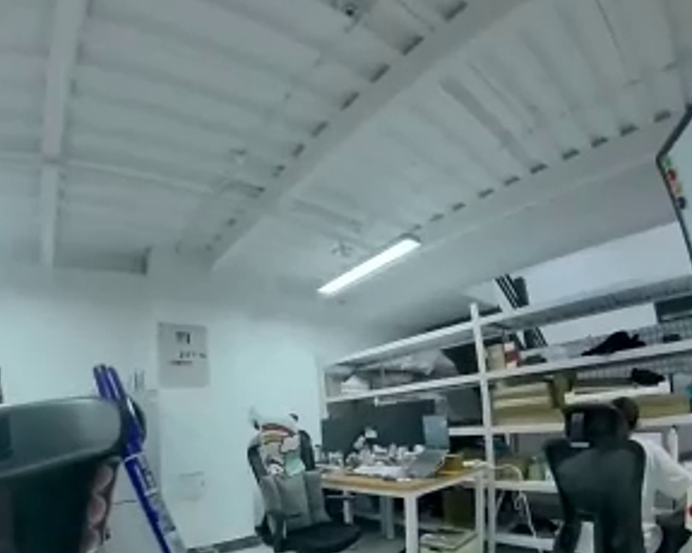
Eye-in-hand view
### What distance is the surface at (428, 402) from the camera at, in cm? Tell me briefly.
Relative to the camera, the surface at (428, 402) sits at a depth of 256.8 centimeters.

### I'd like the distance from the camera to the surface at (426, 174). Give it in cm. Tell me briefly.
The estimated depth of the surface at (426, 174) from the camera is 283.6 centimeters.

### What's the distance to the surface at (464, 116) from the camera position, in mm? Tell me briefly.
The camera sees the surface at (464, 116) at a depth of 2320 millimeters.

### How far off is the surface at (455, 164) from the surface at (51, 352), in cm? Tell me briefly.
Measured point to point, the surface at (51, 352) and the surface at (455, 164) are 336.3 centimeters apart.

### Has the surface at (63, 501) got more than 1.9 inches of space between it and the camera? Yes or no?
yes

